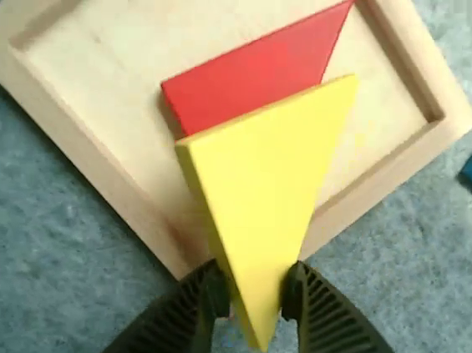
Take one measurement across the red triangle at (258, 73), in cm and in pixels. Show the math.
True size ≈ 5.8 cm
Opposite edges: (173, 111), (337, 39)
Apparent size = √((337 − 173)² + (111 − 39)²) = 179 px
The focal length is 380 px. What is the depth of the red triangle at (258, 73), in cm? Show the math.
Distance from the camera = focal length × true size / apparent size = 380 × 5.8 / 179 = 12.3 cm
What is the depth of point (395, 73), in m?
0.138
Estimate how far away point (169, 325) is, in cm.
9.1
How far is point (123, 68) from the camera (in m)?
0.124
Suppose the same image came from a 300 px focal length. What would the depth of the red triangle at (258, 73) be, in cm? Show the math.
Distance from the camera = focal length × true size / apparent size = 300 × 5.8 / 179 = 9.7 cm
